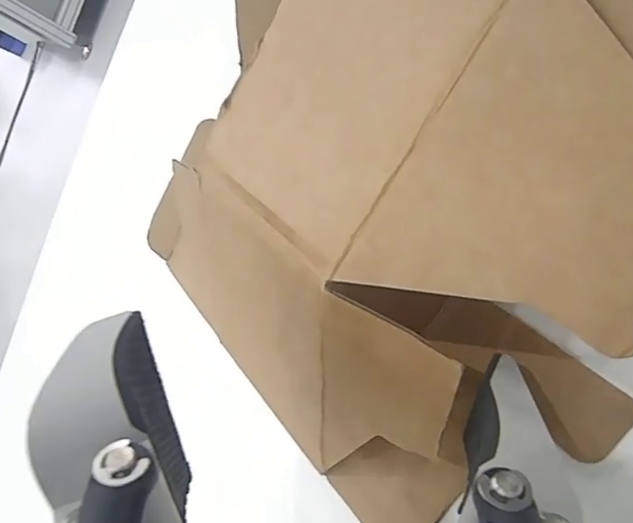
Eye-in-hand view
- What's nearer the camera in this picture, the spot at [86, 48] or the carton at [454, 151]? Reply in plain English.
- Comparing the spot at [86, 48] with the carton at [454, 151], the nearer to the camera is the carton at [454, 151].
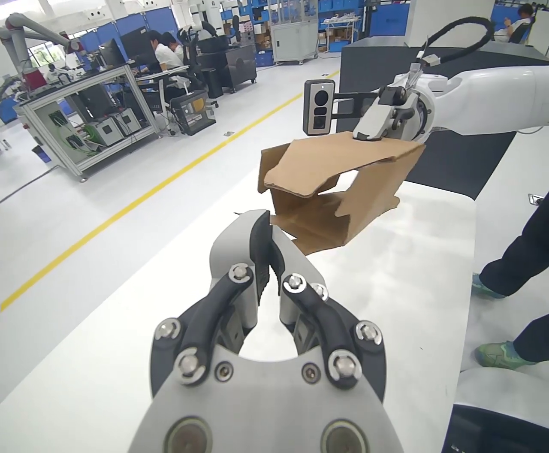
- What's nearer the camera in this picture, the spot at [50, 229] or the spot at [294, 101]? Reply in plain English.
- Comparing the spot at [50, 229] with the spot at [294, 101], the nearer to the camera is the spot at [50, 229].
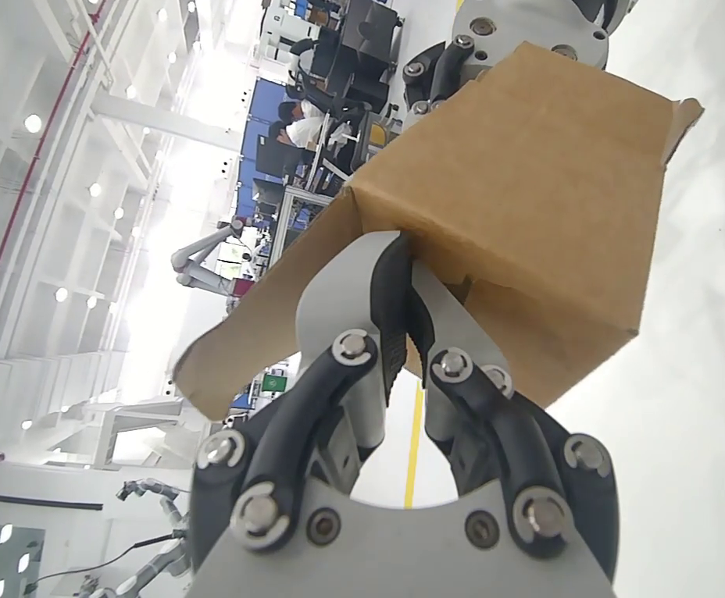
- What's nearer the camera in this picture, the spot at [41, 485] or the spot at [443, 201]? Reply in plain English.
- Comparing the spot at [41, 485] with the spot at [443, 201], the nearer to the camera is the spot at [443, 201].
